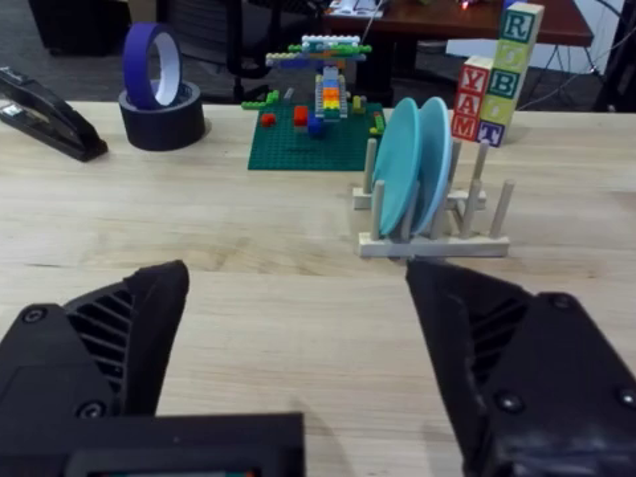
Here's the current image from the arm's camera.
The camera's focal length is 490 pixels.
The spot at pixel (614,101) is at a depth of 224 cm.
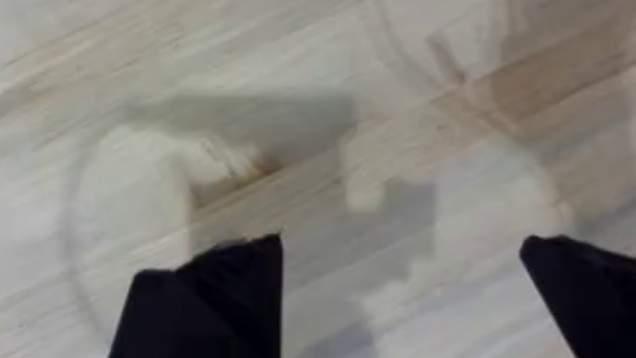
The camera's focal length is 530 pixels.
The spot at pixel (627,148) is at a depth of 46 cm.
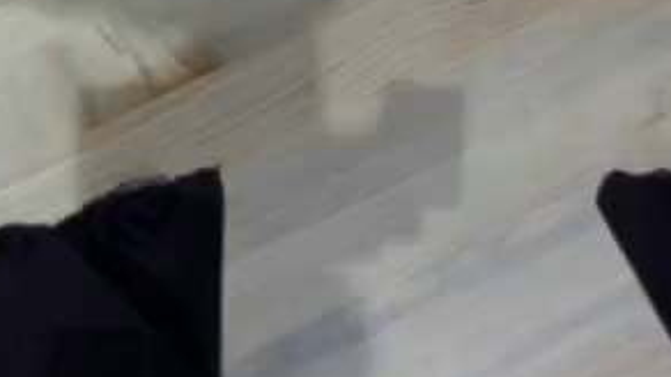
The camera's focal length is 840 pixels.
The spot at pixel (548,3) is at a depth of 44 cm.
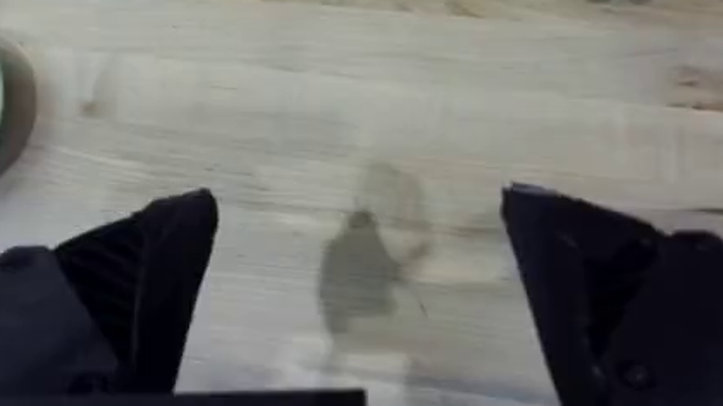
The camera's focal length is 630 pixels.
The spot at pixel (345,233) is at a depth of 39 cm.
